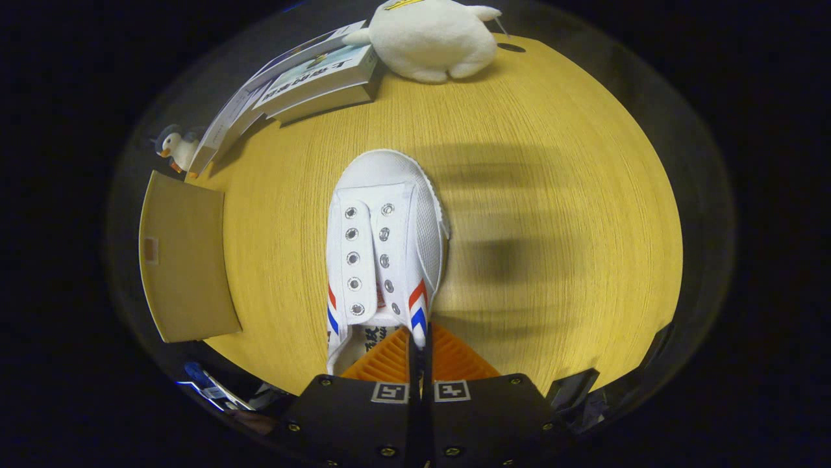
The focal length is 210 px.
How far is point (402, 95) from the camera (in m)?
0.198
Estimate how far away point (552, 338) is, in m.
0.154
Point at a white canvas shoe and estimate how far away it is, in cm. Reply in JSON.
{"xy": [387, 234], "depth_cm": 13.5}
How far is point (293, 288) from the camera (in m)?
0.203
